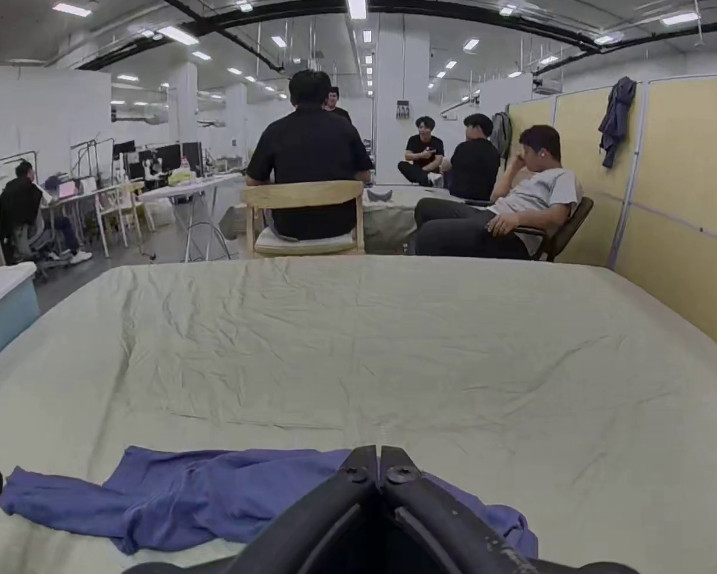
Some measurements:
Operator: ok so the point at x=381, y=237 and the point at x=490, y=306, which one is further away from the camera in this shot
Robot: the point at x=381, y=237
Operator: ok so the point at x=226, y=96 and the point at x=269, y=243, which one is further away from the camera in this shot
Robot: the point at x=226, y=96
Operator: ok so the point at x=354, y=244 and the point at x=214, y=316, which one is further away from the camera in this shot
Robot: the point at x=354, y=244
